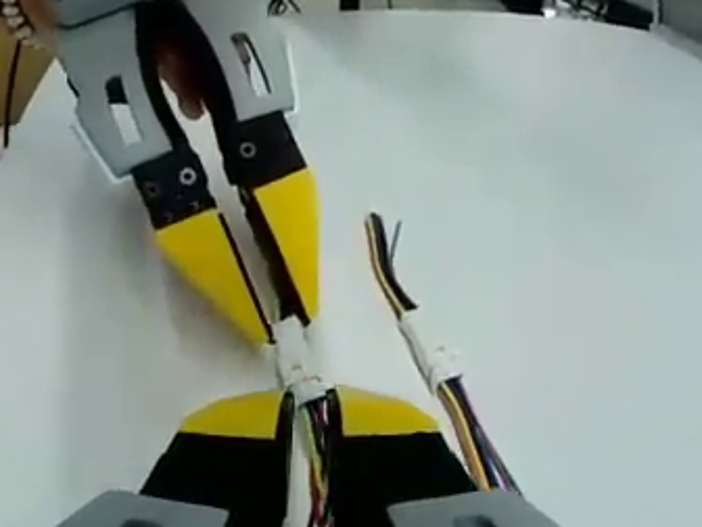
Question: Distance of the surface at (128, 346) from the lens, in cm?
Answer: Around 15.6 centimetres.

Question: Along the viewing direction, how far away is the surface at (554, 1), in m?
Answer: Around 4.134 metres.

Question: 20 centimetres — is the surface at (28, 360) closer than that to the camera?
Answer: Yes.

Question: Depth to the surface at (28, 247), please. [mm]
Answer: Around 184 millimetres.

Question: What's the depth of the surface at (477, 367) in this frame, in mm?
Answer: Around 165 millimetres.

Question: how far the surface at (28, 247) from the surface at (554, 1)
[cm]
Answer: Around 560.5 centimetres.

